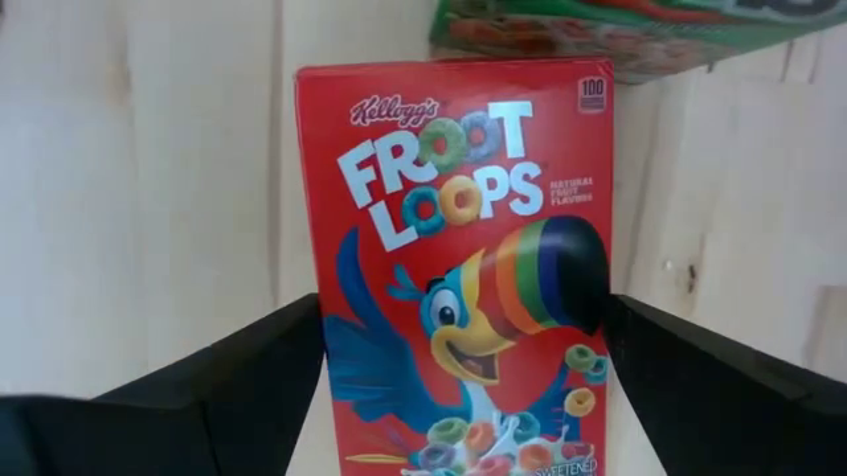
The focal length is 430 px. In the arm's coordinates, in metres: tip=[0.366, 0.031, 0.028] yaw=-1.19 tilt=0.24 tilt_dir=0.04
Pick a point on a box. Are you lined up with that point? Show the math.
Box: pixel (457, 150)
Going straight down, the gripper lands at: (470, 314)
Gap right in the picture ≈ -0.006 m
Gap up in the picture ≈ 0.039 m
Picture right, in the arm's axes = (cos(yaw), sin(yaw)) = (cos(-1.19), sin(-1.19)) = (0.372, -0.928)
Picture up, in the arm's axes = (-sin(yaw), cos(yaw)) = (0.928, 0.372)
Move = gap right × picture right + gap up × picture up = -0.006 × (0.372, -0.928) + 0.039 × (0.928, 0.372) = (0.034, 0.020) m
Target = tip + move = (0.366, 0.031) + (0.034, 0.020) = (0.400, 0.051) m
Length of the move = √(0.034² + 0.020²) = 0.039 m
Lined up (within 0.02 m)? 0.039 ≥ 0.02, so no
